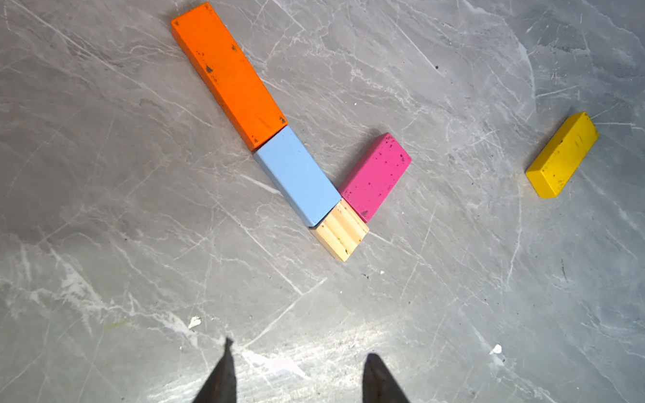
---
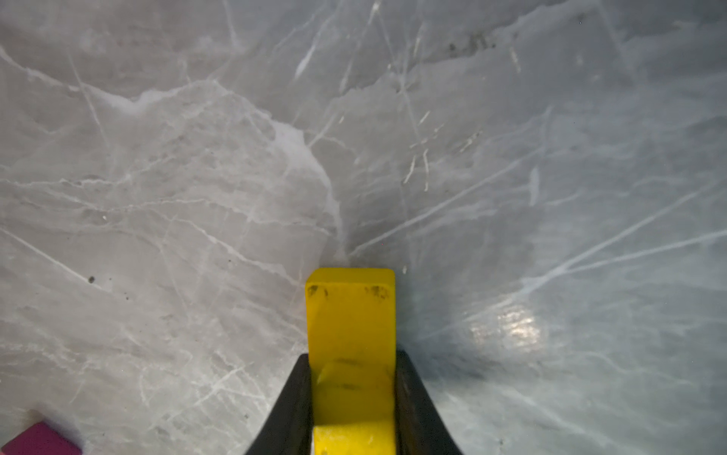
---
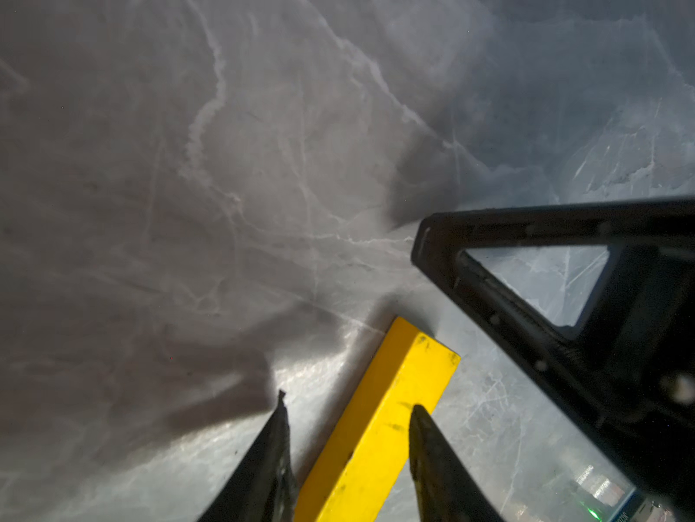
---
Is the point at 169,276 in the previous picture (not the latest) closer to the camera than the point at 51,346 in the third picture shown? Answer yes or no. No.
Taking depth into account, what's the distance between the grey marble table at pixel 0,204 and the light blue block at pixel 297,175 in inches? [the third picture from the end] About 6.5 inches.
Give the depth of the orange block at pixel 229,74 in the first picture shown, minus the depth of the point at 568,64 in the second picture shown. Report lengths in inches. 4.9 inches.
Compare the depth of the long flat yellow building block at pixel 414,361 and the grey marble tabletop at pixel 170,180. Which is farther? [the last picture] The long flat yellow building block.
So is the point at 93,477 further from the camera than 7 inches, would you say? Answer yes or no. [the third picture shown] No.
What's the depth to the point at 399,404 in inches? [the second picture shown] About 3.2 inches.
